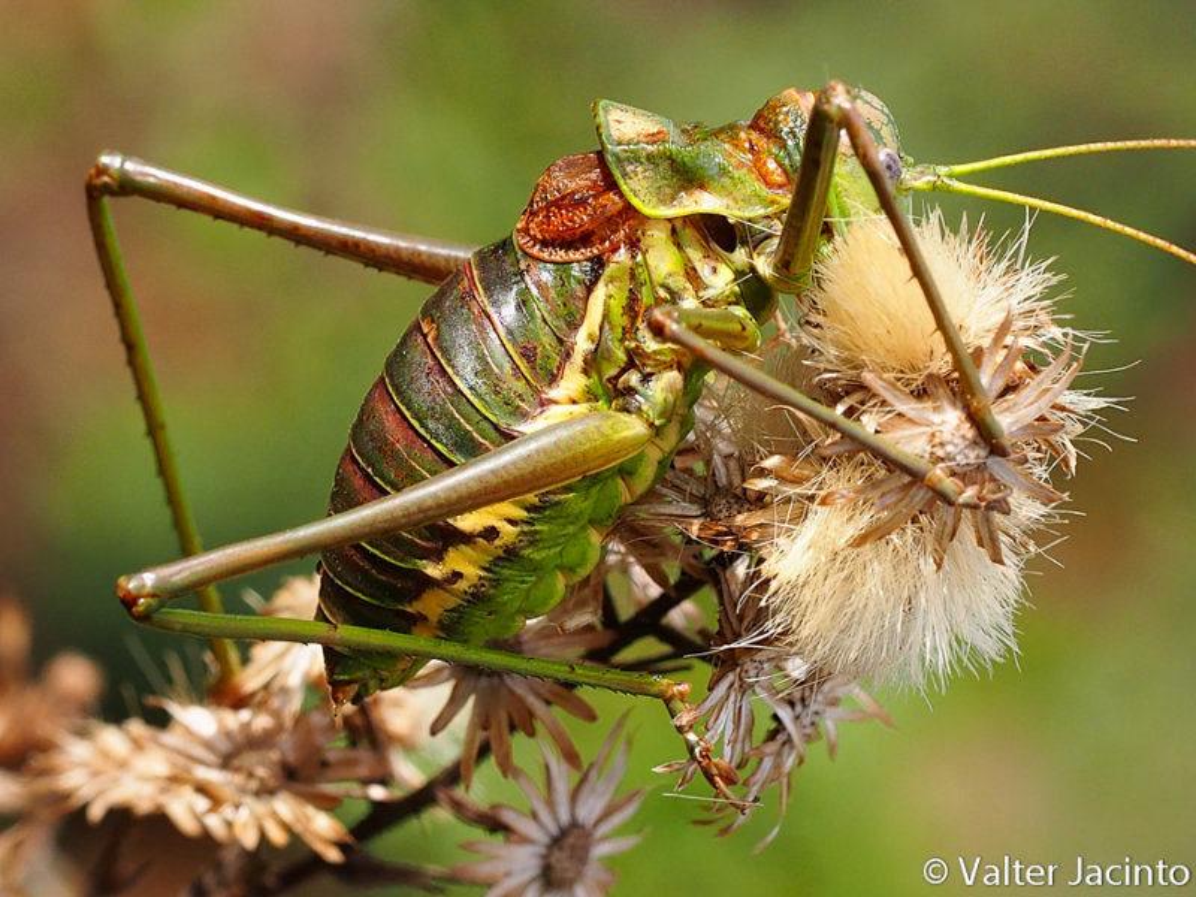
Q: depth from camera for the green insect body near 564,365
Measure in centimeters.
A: About 6.9 cm.
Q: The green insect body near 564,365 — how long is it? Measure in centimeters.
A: About 2.9 cm.
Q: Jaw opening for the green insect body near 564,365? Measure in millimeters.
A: About 11 mm.
